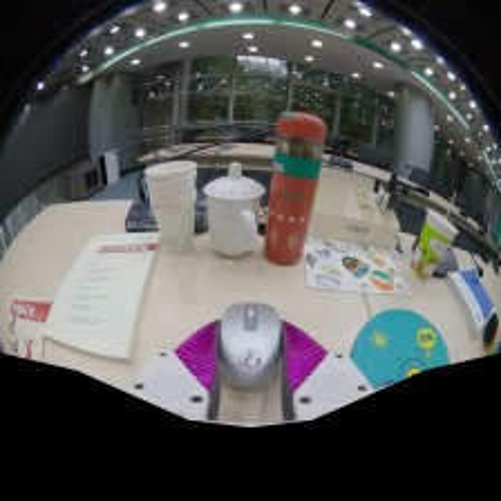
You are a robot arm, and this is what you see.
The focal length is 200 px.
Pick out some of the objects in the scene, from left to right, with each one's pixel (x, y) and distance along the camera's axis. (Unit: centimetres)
1. white paper booklet: [95, 305]; 19.4 cm
2. white paper cup: [159, 171]; 23.7 cm
3. white paper cup: [171, 204]; 25.9 cm
4. white paper cup: [175, 224]; 28.4 cm
5. white paper cup: [182, 186]; 25.1 cm
6. white lidded mug: [233, 200]; 24.5 cm
7. red thermos bottle: [300, 137]; 20.4 cm
8. colorful sticker sheet: [329, 265]; 31.7 cm
9. beige storage box: [345, 209]; 39.0 cm

